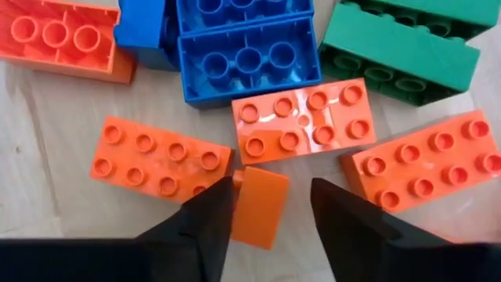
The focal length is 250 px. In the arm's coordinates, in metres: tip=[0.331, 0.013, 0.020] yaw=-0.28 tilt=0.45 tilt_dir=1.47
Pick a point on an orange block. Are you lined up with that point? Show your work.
Orange block: pixel (260, 205)
Where the gripper would land: (276, 185)
Gap right in the image ~ -0.006 m
Gap up in the image ~ -0.007 m
Image right, in the arm's axes = (cos(yaw), sin(yaw)) = (cos(-0.28), sin(-0.28)) = (0.961, -0.276)
Image up, in the arm's axes = (-sin(yaw), cos(yaw)) = (0.276, 0.961)
Move = gap right * image right + gap up * image up = -0.006 * (0.961, -0.276) + (-0.007) * (0.276, 0.961) = (-0.008, -0.005) m
Goal = tip + move = (0.331, 0.013) + (-0.008, -0.005) = (0.323, 0.008) m
Distance to move = sqrt((-0.008)**2 + (-0.005)**2) = 0.009 m
Lined up (within 0.02 m)? 0.009 < 0.02, so yes
